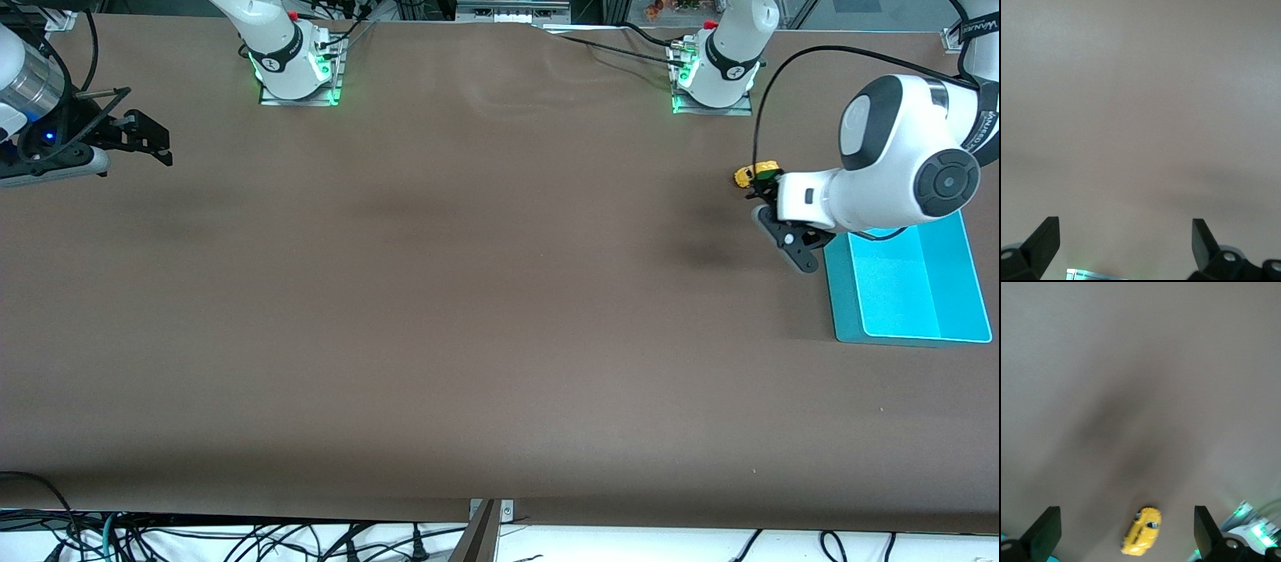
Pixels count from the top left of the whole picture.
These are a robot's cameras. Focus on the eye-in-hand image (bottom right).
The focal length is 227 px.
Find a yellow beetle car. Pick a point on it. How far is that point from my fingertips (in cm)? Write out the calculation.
Where the fingertips would meet: pixel (1128, 509), depth ≈ 16.4 cm
Yellow beetle car: pixel (1141, 532), depth ≈ 41.6 cm
Forward = object depth - fingertip depth = 41.6 - 16.4 = 25.2 cm
Right of the fingertips ≈ 1.0 cm
Down from the fingertips ≈ 13.8 cm
Straight-line distance = sqrt(forward^2 + right^2 + down^2) = sqrt(25.2^2 + 1.0^2 + 13.8^2) = 28.7 cm
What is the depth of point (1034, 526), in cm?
12.3
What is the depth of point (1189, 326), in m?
0.358
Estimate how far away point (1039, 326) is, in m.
0.297
